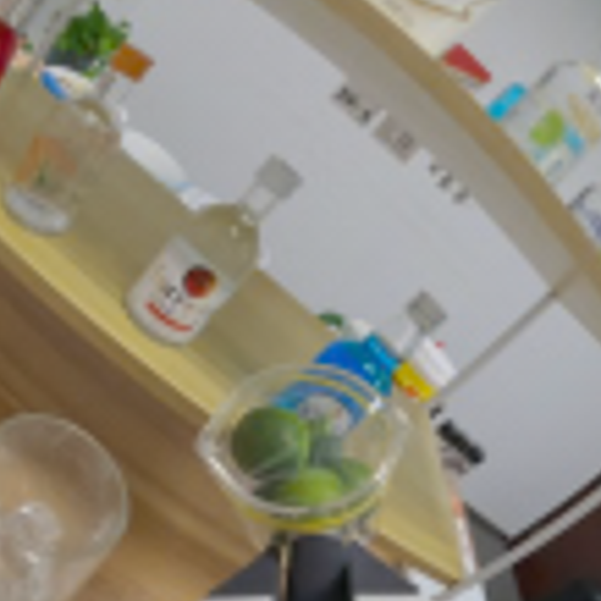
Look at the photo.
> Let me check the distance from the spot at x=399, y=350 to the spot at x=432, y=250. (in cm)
191.9 cm
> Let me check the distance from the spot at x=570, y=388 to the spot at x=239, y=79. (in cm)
222.5 cm
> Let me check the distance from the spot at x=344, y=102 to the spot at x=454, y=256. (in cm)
81.9 cm
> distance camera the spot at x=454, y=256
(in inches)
80.8 in
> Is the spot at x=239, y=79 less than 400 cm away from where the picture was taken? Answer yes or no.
yes
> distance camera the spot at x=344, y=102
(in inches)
72.8 in
